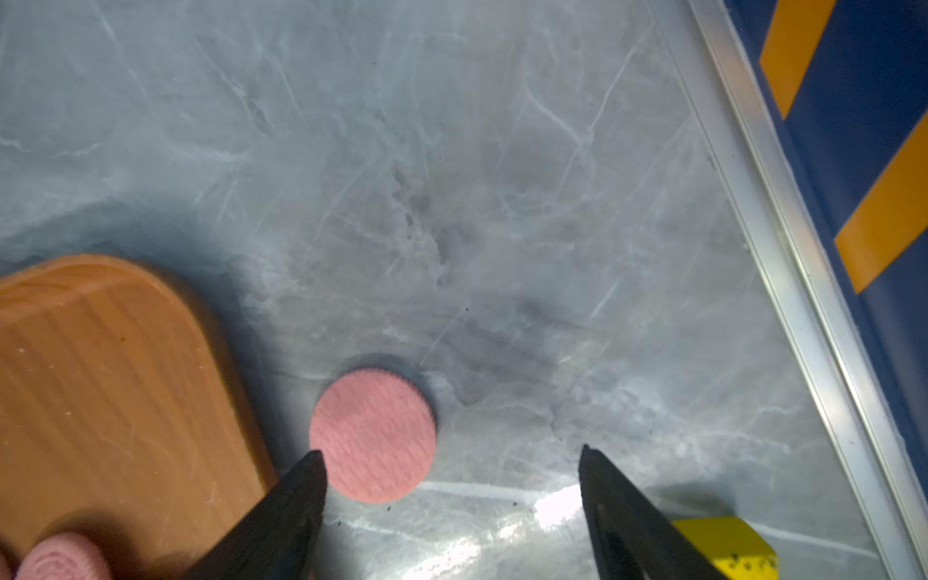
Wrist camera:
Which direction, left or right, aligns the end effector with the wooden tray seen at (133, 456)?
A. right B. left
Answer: B
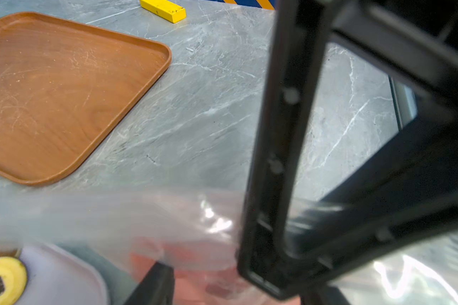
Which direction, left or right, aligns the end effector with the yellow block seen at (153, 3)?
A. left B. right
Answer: A
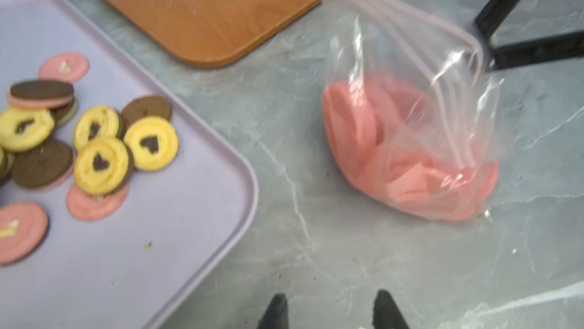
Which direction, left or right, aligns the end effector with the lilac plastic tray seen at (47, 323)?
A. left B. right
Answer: A
